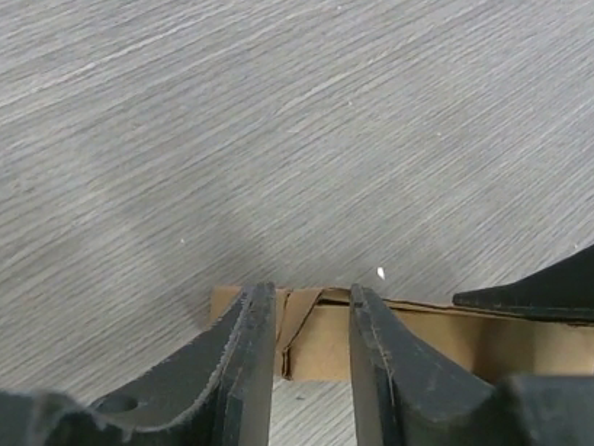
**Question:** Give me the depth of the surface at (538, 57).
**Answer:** 13.1 inches

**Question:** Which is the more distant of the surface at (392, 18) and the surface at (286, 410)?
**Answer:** The surface at (392, 18)

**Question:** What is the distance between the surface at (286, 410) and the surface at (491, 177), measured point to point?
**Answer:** 6.5 inches

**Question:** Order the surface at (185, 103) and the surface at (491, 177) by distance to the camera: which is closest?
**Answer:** The surface at (185, 103)

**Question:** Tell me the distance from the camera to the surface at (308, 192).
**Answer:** 10.4 inches

